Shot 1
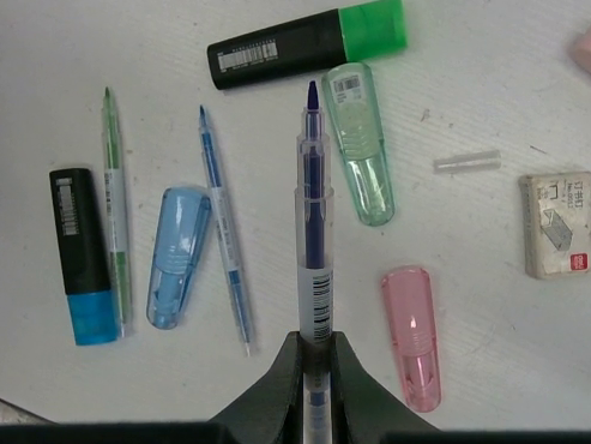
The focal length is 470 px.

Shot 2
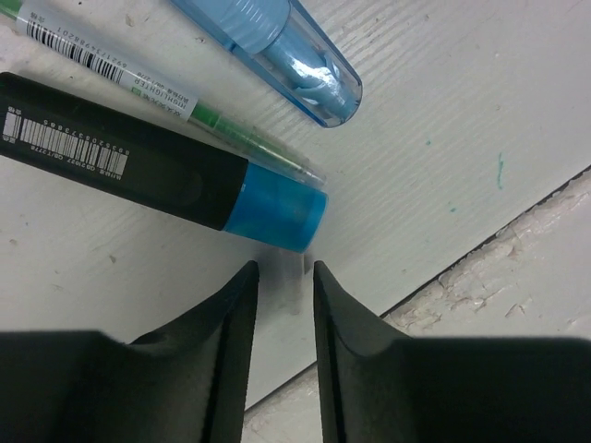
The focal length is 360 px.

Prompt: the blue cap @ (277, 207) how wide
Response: 31 millimeters

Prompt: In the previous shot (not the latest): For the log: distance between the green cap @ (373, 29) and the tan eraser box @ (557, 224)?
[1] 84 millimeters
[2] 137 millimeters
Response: 2

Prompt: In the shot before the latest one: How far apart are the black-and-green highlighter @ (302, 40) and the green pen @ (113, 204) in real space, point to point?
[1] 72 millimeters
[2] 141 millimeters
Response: 2

